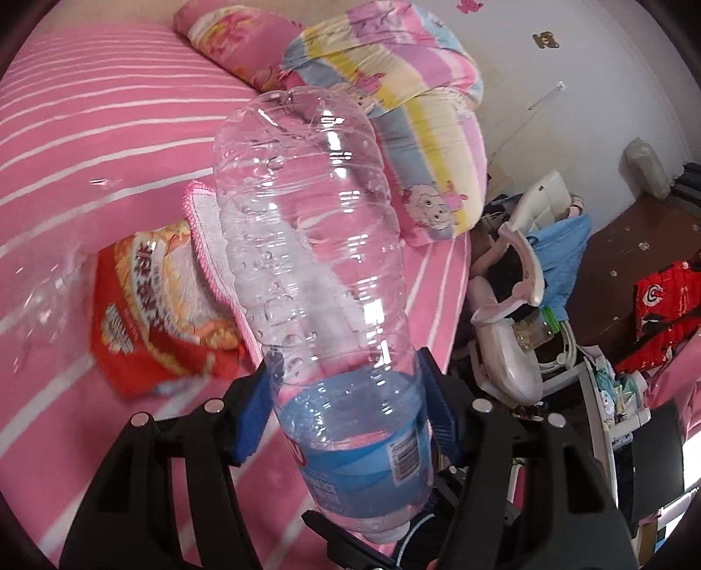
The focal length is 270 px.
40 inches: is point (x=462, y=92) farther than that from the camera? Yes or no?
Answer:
no
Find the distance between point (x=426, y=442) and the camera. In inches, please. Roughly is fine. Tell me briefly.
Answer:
Point (x=426, y=442) sits 4 inches from the camera.
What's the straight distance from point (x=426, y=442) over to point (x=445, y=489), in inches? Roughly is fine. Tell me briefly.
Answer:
The distance from point (x=426, y=442) to point (x=445, y=489) is 3 inches.
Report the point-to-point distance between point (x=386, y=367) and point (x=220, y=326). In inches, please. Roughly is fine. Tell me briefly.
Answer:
The 3D distance between point (x=386, y=367) and point (x=220, y=326) comes to 6 inches.
